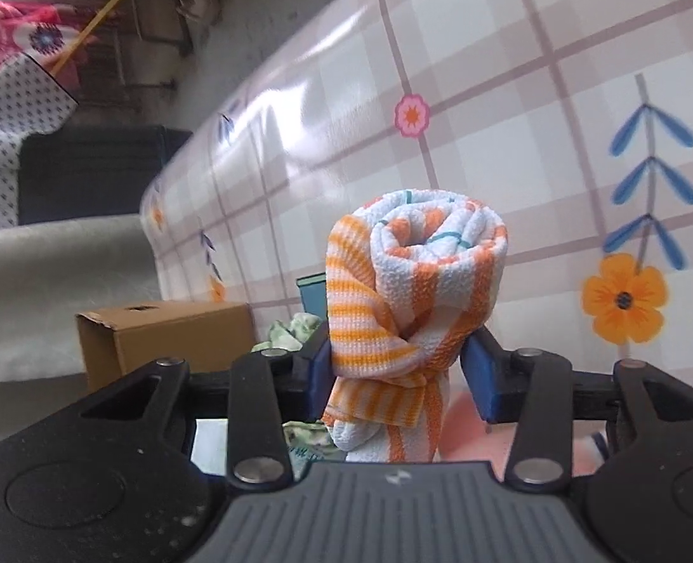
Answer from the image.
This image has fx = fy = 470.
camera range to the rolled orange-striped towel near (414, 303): 11.1 cm
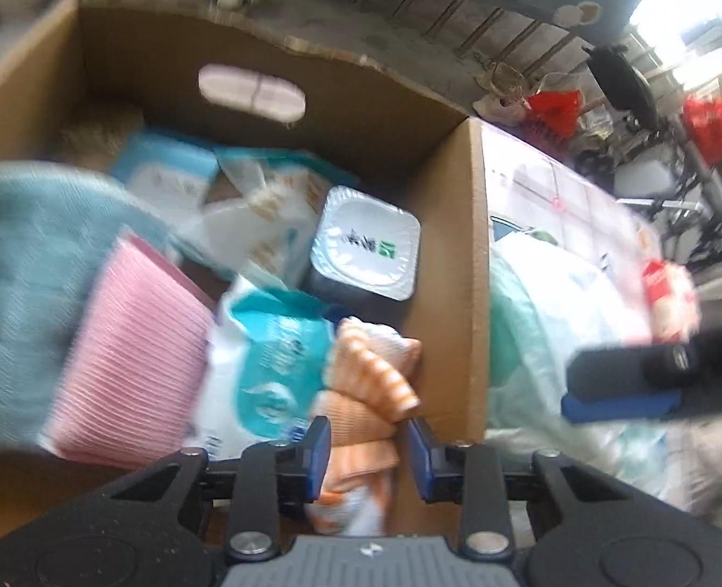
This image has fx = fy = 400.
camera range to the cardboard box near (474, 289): 18.8 cm
